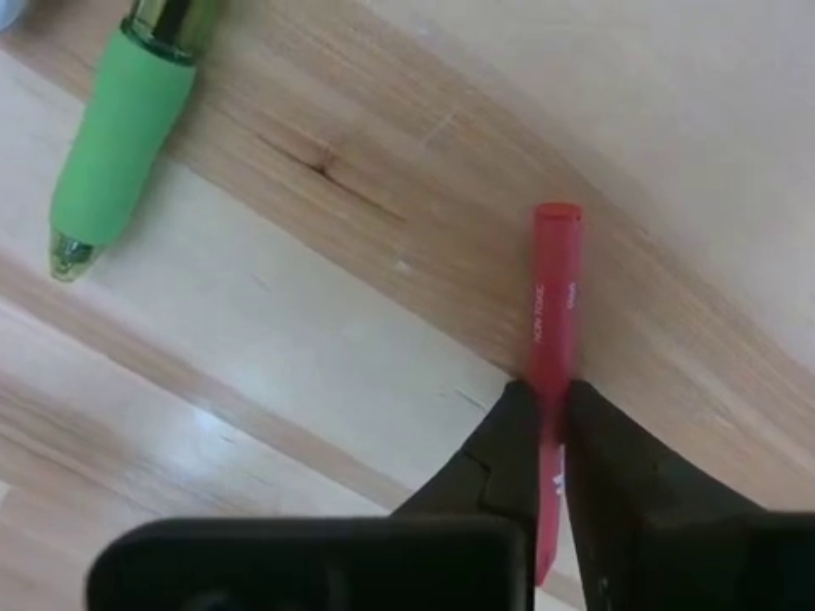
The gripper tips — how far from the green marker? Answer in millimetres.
86
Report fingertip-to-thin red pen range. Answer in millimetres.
18
